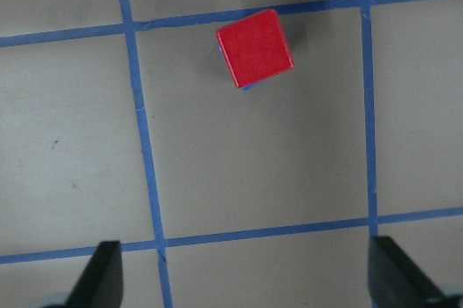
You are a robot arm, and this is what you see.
Counting only the direction the gripper points, the red block at <254, 49> is ahead of the jaw tips by 0.168 metres.
Measured left/right from the fingertips, the red block at <254, 49> sits 0.021 metres to the right.
Per the wrist feed, pointing the jaws at the red block at <254, 49> needs a move up.
